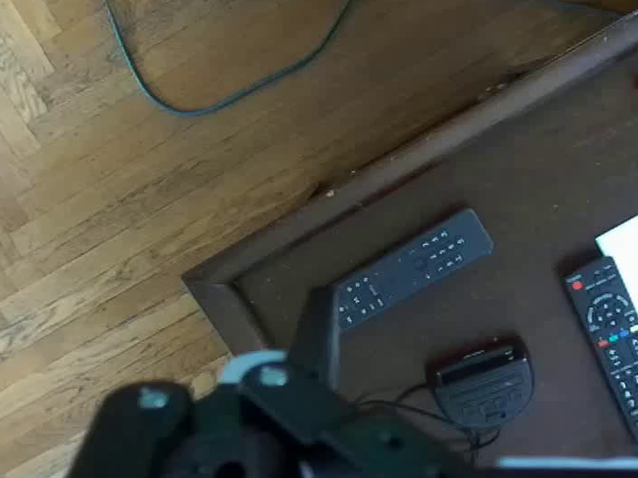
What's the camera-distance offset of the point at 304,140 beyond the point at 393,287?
0.67 m
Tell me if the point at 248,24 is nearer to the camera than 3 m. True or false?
true
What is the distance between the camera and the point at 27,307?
1.43 m
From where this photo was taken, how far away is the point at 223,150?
1.30 m
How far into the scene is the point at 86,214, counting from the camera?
1.36 m
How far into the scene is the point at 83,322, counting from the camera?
1.43 m
